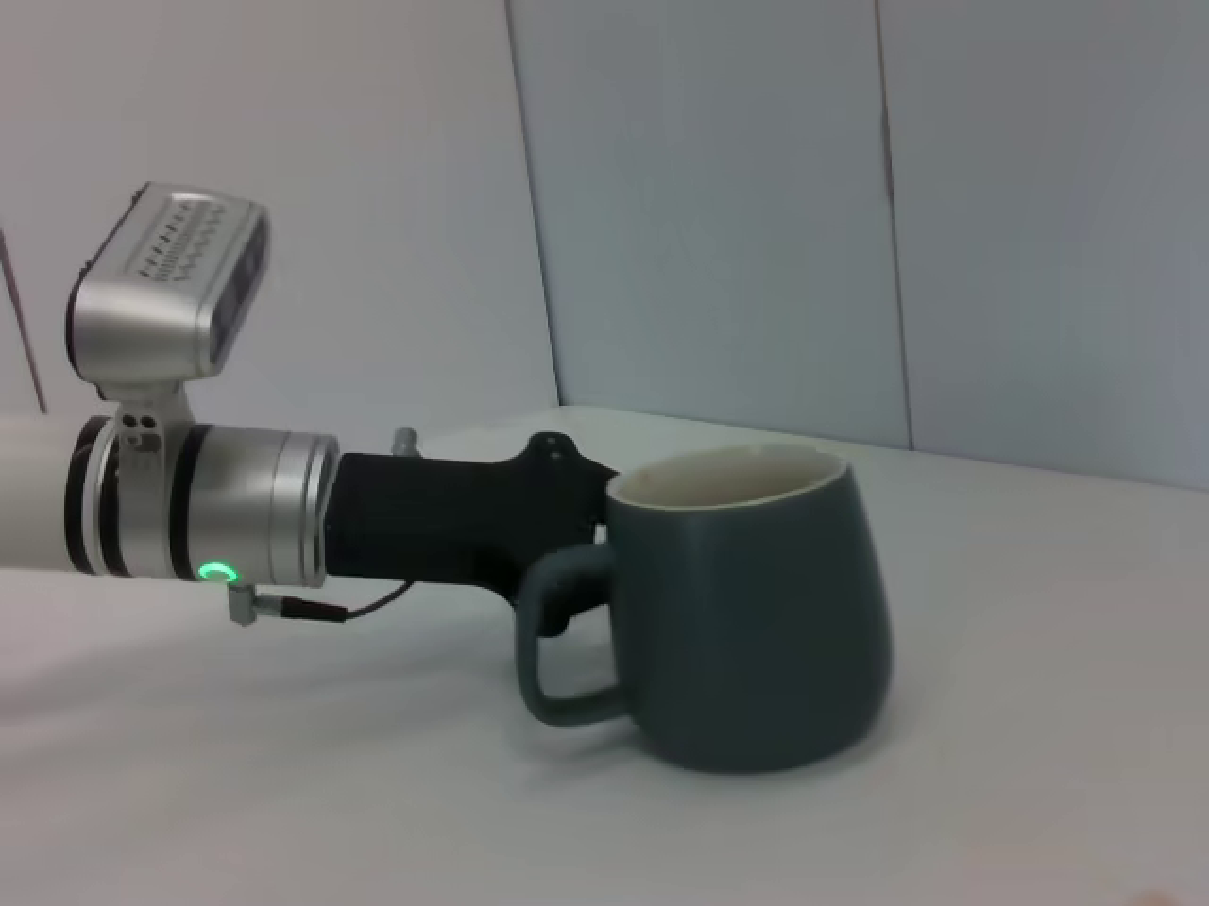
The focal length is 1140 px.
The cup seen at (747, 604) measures 12 cm across.
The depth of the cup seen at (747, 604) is 35 cm.
